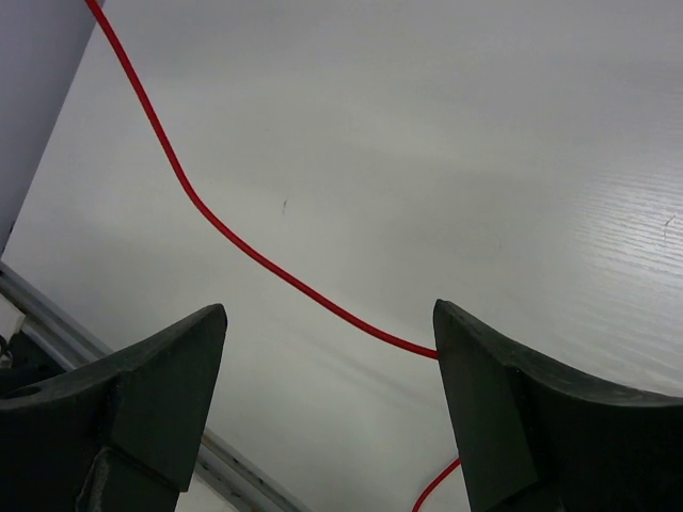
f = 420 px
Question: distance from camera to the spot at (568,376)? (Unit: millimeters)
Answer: 82 mm.

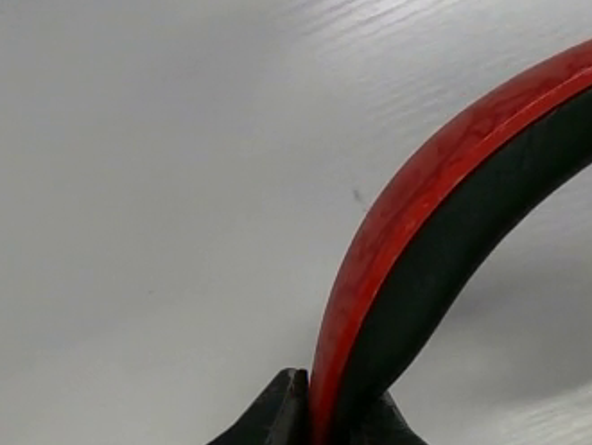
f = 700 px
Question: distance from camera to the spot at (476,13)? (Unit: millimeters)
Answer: 275 mm.

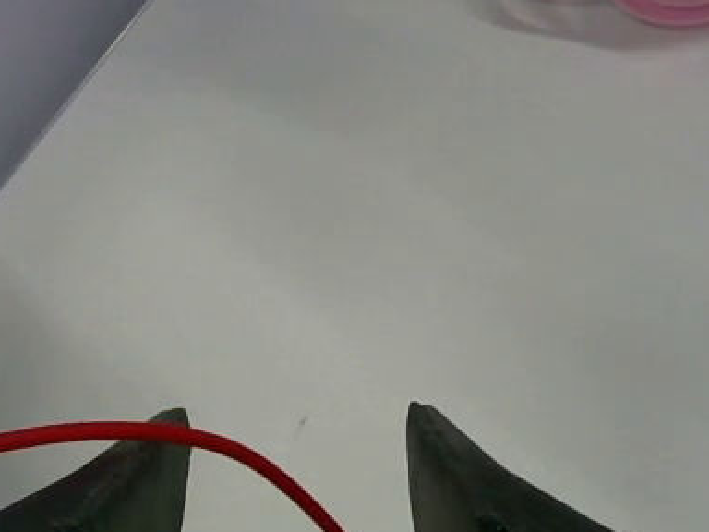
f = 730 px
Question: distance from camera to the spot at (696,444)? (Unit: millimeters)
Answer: 310 mm.

